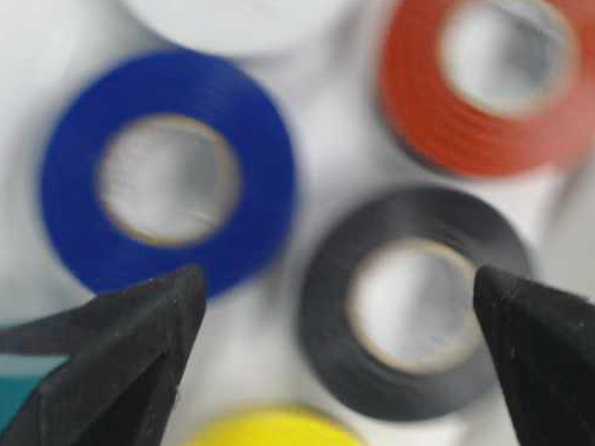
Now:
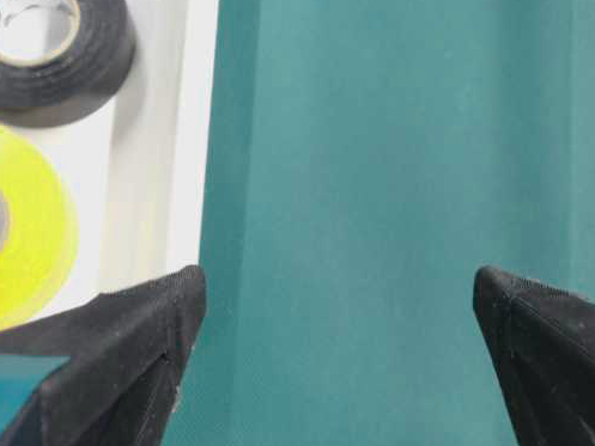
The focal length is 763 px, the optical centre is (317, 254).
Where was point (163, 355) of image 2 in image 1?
on the gripper
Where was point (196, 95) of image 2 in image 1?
out of view
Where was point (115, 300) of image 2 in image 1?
on the gripper
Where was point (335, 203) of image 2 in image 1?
out of view
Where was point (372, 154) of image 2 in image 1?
out of view
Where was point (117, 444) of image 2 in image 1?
on the gripper
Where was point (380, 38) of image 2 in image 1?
out of view
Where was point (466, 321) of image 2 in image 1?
out of view
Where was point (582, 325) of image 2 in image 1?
on the gripper
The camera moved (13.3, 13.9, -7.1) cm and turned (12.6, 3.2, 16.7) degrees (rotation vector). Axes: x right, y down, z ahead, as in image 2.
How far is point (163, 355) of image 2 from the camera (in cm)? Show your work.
In image 1: it moves with the camera, so can't triangulate
Estimated depth ≈ 14.4 cm
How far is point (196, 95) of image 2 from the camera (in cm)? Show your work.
In image 1: out of view, so can't triangulate
Estimated depth ≈ 25.2 cm
